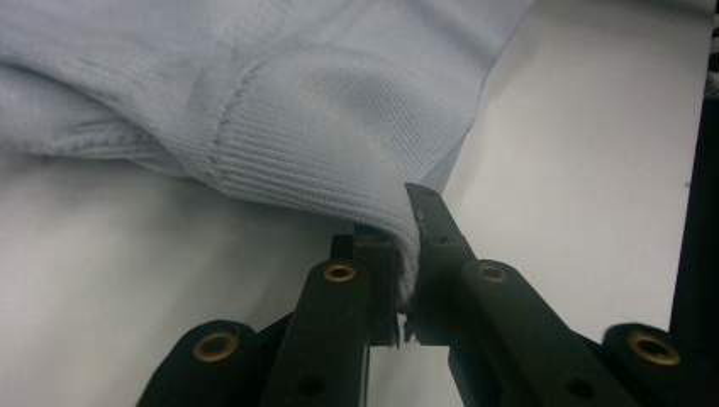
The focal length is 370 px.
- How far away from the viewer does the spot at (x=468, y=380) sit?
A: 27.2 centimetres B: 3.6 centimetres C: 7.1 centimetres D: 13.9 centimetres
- C: 7.1 centimetres
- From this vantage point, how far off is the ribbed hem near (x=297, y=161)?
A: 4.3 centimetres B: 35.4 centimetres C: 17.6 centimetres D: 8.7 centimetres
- D: 8.7 centimetres
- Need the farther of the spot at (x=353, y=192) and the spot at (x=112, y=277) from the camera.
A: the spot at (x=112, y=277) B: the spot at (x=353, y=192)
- A: the spot at (x=112, y=277)
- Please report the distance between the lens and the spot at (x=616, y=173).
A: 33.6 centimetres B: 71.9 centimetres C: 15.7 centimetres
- C: 15.7 centimetres
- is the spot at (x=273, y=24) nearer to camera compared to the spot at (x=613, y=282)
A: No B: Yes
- A: No
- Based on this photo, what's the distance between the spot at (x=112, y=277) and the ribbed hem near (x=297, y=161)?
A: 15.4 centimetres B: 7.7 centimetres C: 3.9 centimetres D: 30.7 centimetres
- B: 7.7 centimetres
